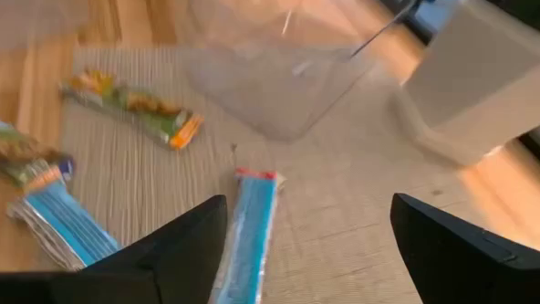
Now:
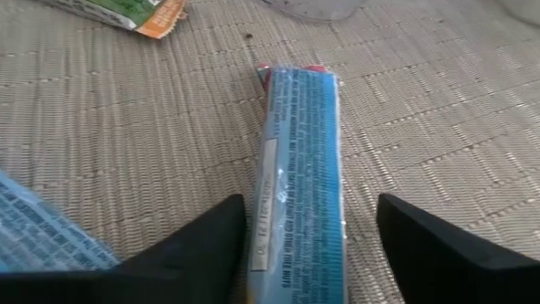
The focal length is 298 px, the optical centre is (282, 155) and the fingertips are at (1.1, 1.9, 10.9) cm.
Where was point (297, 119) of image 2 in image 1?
[249, 213]
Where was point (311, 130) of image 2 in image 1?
[255, 221]
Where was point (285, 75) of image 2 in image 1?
[249, 182]
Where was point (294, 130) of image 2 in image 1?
[246, 220]
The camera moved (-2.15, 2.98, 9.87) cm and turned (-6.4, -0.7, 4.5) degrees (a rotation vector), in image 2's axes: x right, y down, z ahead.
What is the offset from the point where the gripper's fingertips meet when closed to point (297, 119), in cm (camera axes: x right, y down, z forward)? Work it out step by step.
Match in image 1: (249, 213)
Lens distortion: small
Corrected for the turn = (249, 213) rotated by (6.4, 0.7, -4.5) degrees = (256, 181)
Parallax in y = 181 - 119 = 62 px
Pixels from centre = 181 - 155 = 26 px
Depth = (focal length × move down - pixels from centre × move ahead) / parallax = (298 × 2.98 - 26 × 9.87) / 62 = (888.04 - 256.62) / 62 = 631.42 / 62 = 10.2 cm
Right of the camera = (x - centre x) × depth / focal length = (297 - 282) × 10.2 / 298 = 0.5 cm
Down from the camera = (y - centre y) × depth / focal length = (119 - 155) × 10.2 / 298 = -1.2 cm
Offset = (right, down, depth) - fingertips = (0.5, -1.2, 10.2) - (1.1, 1.9, 10.9) = (-0.6, -3.1, -0.7) cm
Between the fingers? no
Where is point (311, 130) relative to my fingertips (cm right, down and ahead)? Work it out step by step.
Match in image 1: (255, 221)
Lens distortion: small
Corrected for the turn = (255, 221) rotated by (6.4, 0.7, -4.5) degrees = (263, 188)
Parallax in y = 188 - 130 = 58 px
Pixels from centre = 188 - 155 = 33 px
Depth = (focal length × move down - pixels from centre × move ahead) / parallax = (298 × 2.98 - 33 × 9.87) / 58 = (888.04 - 325.71) / 58 = 562.33 / 58 = 9.7 cm
Right of the camera = (x - centre x) × depth / focal length = (311 - 282) × 9.7 / 298 = 0.9 cm
Down from the camera = (y - centre y) × depth / focal length = (130 - 155) × 9.7 / 298 = -0.8 cm
Offset = (right, down, depth) - fingertips = (0.9, -0.8, 9.7) - (1.1, 1.9, 10.9) = (-0.2, -2.7, -1.2) cm
Between the fingers? no
